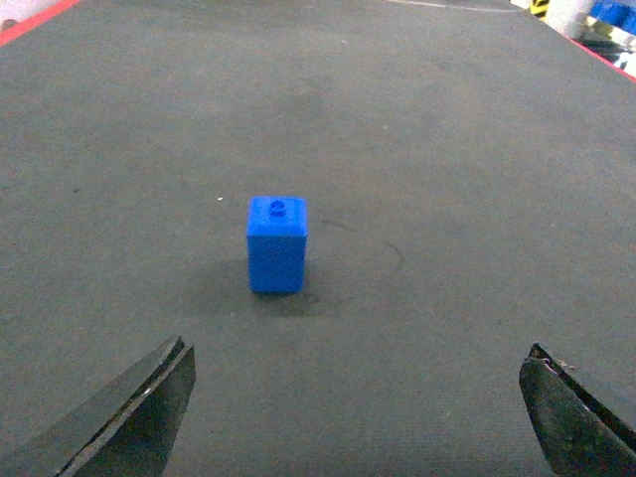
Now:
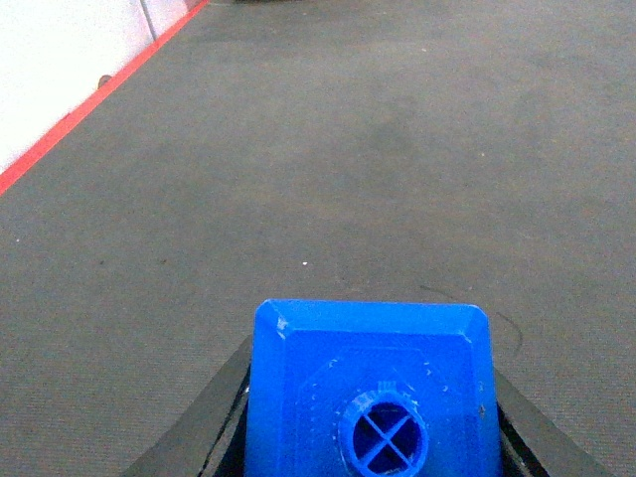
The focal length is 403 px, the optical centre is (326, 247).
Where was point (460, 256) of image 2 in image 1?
[359, 200]
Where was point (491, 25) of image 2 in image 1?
[404, 30]
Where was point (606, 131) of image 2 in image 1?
[485, 120]
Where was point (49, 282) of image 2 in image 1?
out of view
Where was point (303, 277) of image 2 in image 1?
[217, 209]
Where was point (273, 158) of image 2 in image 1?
[194, 113]
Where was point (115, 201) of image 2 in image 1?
[22, 135]
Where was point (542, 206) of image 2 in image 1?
[429, 168]
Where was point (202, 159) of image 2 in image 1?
[120, 107]
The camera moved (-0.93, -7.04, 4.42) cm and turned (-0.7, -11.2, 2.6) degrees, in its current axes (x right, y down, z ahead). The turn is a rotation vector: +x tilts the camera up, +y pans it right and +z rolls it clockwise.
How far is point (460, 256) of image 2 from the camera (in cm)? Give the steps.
Match in image 1: (359, 200)
Lens distortion: small
With the camera's turn undone = (359, 200) rotated by (0.7, 11.2, -2.6) degrees = (438, 190)
Shift in y = 190 - 256 = -66 px
Pixels from centre = 190 - 247 = -57 px
Depth = (focal length * move down - pixels from centre * move ahead) / shift = (403 * (-7.04) - (-57) * 4.42) / (-66) = (-2837.12 - (-251.94)) / (-66) = -2585.18 / (-66) = 39.2 cm
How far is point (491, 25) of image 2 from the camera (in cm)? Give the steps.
Match in image 1: (404, 30)
Lens distortion: small
With the camera's turn undone = (404, 30) rotated by (0.7, 11.2, -2.6) degrees = (480, 5)
Shift in y = 5 - 25 = -20 px
Pixels from centre = 5 - 247 = -242 px
Depth = (focal length * move down - pixels from centre * move ahead) / shift = (403 * (-7.04) - (-242) * 4.42) / (-20) = (-2837.12 - (-1069.64)) / (-20) = -1767.48 / (-20) = 88.4 cm
